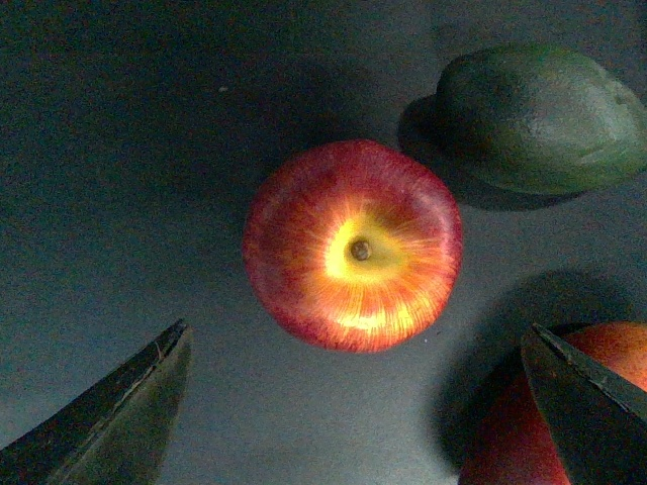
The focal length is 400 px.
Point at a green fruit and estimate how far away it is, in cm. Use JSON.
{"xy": [541, 116], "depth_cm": 15.0}
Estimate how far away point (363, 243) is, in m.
0.133
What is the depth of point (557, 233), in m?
0.202
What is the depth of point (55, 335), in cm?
19.2
